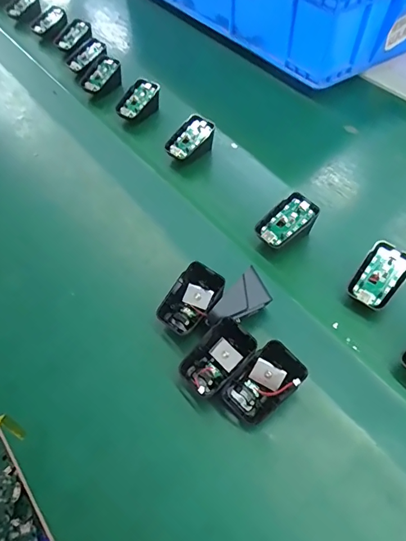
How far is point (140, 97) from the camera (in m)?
0.62
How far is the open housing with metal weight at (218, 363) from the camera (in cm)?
38.3
